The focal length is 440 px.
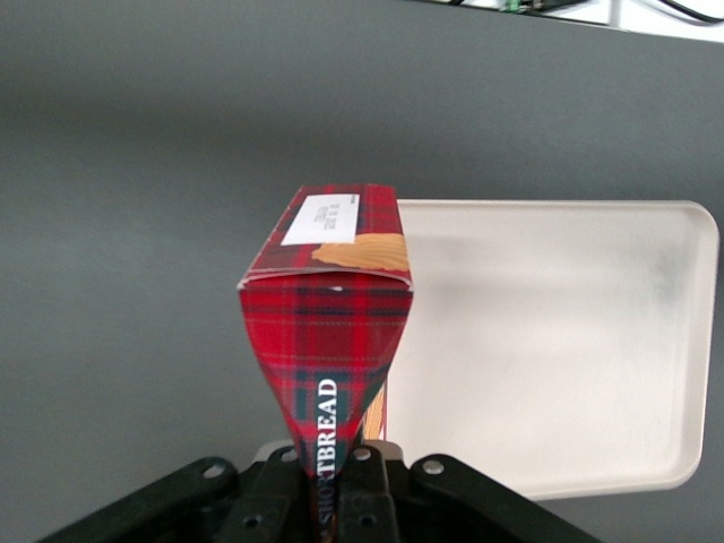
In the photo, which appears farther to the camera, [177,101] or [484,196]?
[484,196]

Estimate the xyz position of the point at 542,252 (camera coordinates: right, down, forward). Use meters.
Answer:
(0.152, -0.021, 0.375)

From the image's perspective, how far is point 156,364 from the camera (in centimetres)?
34.3

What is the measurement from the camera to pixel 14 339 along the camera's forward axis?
0.33m

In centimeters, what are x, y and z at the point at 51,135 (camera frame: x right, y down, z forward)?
(-22.9, -10.4, 31.8)

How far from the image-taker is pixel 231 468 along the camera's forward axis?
4.39 inches

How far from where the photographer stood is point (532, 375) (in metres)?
0.38

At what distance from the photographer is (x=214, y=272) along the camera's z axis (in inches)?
13.46

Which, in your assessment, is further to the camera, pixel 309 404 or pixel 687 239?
pixel 687 239

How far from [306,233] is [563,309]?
326 millimetres

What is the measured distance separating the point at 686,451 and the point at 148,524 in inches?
19.18

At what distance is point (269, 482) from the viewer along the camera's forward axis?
104 millimetres

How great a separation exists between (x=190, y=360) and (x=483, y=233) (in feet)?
0.85

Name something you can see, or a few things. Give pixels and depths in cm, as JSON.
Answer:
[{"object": "box", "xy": [328, 328], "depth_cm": 9.9}, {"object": "cream-white tray", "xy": [543, 338], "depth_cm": 38.2}]

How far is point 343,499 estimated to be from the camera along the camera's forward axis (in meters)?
0.09

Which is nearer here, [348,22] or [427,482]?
[427,482]

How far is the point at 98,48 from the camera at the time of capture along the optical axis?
317 millimetres

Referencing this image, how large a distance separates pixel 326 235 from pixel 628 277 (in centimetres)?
36.6
